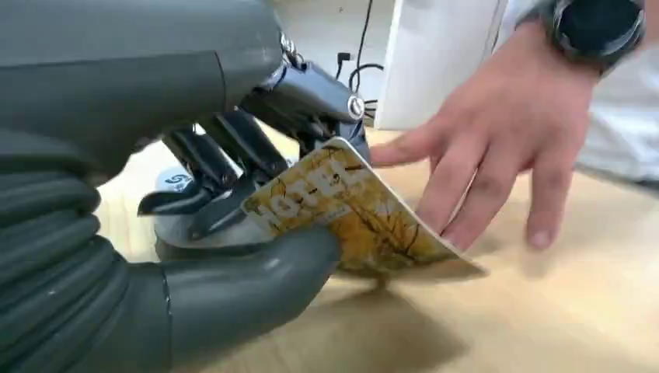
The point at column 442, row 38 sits 46.2 cm from the camera.
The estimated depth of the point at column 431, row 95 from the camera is 49.5 cm.
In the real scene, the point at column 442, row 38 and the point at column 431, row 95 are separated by 7.8 cm, point to point.
